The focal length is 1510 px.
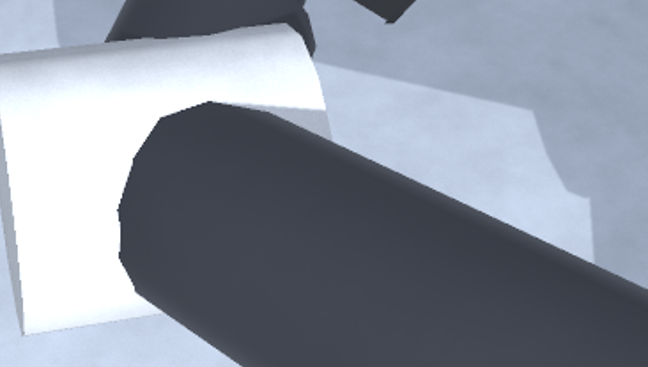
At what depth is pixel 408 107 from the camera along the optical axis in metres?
0.911

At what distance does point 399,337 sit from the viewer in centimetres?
34.3

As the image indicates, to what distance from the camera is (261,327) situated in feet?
1.252

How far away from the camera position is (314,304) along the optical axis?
1.198ft

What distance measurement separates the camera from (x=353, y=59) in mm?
940

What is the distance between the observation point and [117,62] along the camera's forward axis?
448mm

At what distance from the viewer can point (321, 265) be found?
0.367 meters
